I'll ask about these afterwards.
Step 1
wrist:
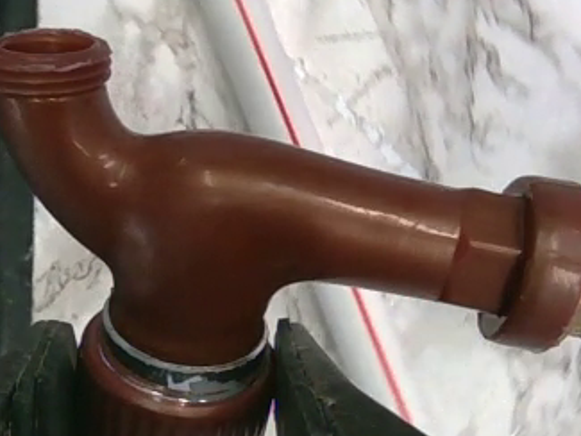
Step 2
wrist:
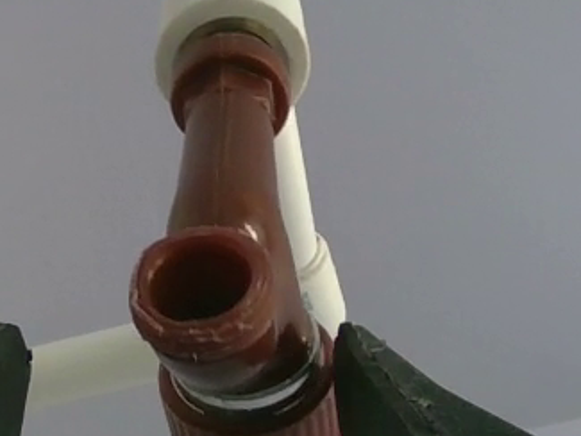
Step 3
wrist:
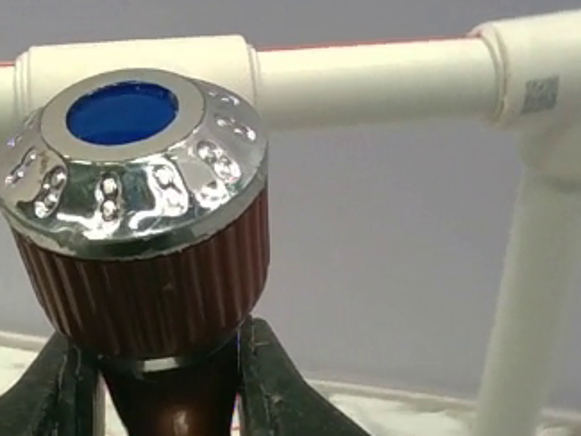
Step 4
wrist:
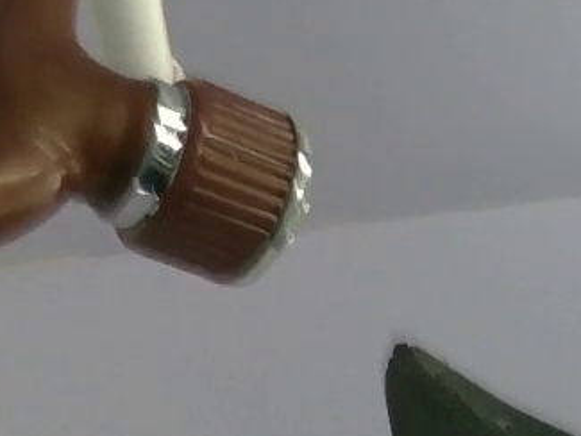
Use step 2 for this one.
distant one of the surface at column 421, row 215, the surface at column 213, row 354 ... surface at column 421, row 215
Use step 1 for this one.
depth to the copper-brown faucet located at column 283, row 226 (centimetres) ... 12
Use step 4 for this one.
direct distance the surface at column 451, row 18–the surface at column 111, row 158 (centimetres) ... 52
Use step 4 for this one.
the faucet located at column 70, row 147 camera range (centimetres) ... 14
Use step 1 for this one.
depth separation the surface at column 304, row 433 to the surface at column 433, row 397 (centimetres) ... 24
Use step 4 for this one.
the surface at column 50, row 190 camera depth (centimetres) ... 13
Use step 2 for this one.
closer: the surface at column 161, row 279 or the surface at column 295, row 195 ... surface at column 161, row 279
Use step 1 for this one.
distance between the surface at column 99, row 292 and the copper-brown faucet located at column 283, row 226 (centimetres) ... 22
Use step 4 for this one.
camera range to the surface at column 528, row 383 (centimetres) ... 59
